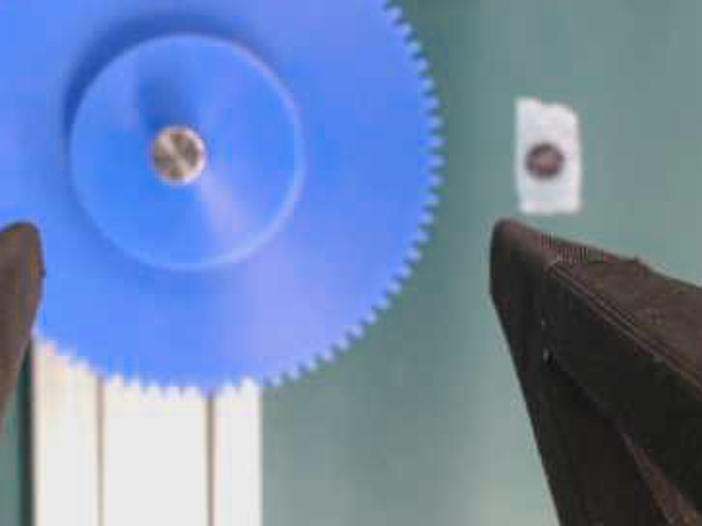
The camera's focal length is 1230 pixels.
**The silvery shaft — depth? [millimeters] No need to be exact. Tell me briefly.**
Maybe 280 mm.

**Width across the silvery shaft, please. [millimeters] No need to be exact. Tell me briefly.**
My estimate is 12 mm.

